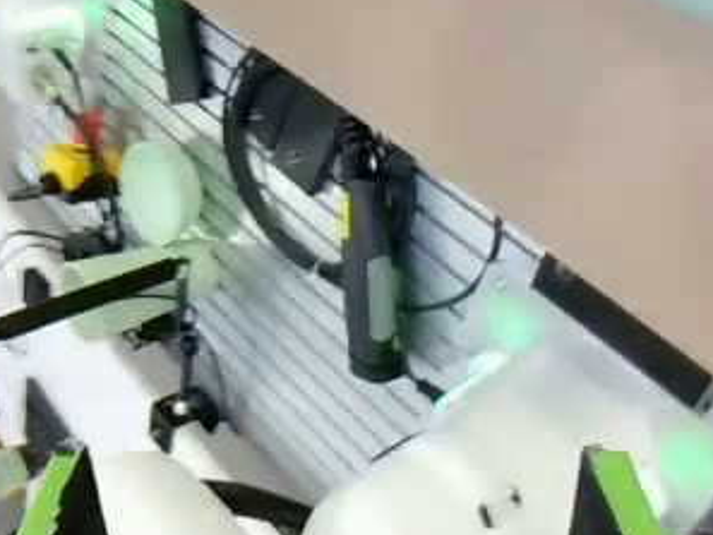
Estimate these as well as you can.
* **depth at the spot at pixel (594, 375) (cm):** 61
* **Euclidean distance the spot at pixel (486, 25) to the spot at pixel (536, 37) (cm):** 3
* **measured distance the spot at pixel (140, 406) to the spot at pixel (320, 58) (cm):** 63
